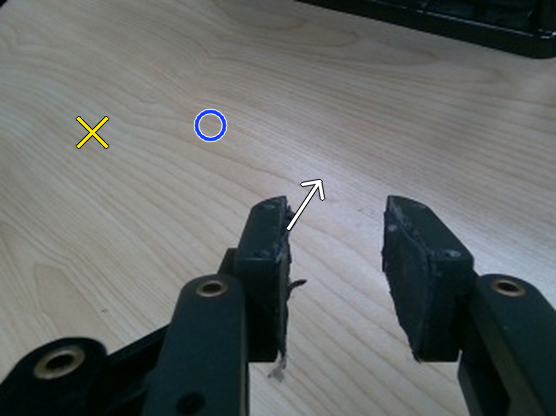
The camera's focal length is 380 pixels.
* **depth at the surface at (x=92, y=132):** 28.2 centimeters
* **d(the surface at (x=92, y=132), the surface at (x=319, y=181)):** 18.3 centimeters
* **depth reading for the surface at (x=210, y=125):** 23.8 centimeters
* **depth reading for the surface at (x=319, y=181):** 19.2 centimeters
